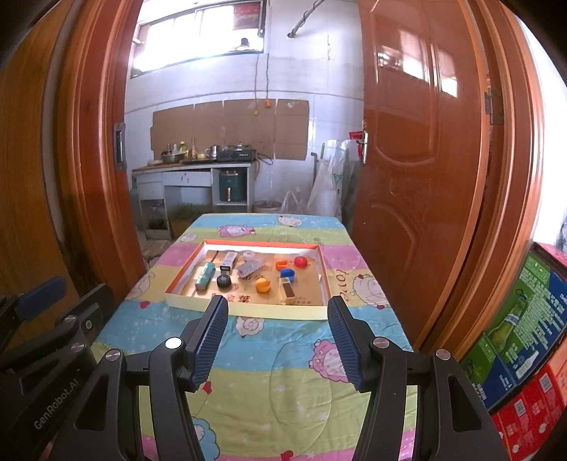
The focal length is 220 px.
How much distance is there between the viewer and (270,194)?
2.320 m

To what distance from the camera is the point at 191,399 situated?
21.3 centimetres

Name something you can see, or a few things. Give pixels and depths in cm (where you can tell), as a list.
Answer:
- cartoon-print cloth (276, 383): 24.8 cm
- shallow cardboard box lid (248, 310): 35.3 cm
- small cream box (288, 292): 39.8 cm
- teal tube (205, 277): 43.6 cm
- clear wrapped packet (251, 267)

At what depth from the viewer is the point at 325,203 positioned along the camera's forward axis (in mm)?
1594

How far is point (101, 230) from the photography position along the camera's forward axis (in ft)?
1.025

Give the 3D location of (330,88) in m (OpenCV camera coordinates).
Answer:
(0.531, -1.630, 1.845)

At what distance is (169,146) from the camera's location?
210.8 cm

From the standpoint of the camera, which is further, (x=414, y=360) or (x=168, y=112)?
(x=168, y=112)

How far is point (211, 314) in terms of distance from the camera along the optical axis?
0.095m

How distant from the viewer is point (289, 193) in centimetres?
154.7

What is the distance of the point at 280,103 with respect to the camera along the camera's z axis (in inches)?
76.40

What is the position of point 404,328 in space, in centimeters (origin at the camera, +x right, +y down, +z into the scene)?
(47.0, 32.1, 68.2)

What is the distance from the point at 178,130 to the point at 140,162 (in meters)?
0.656

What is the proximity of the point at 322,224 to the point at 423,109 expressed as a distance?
1.850ft

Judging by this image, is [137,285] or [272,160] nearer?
[137,285]

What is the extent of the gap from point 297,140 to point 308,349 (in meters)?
2.184

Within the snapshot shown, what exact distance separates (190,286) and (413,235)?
28.03 inches

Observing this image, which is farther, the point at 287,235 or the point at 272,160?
the point at 272,160
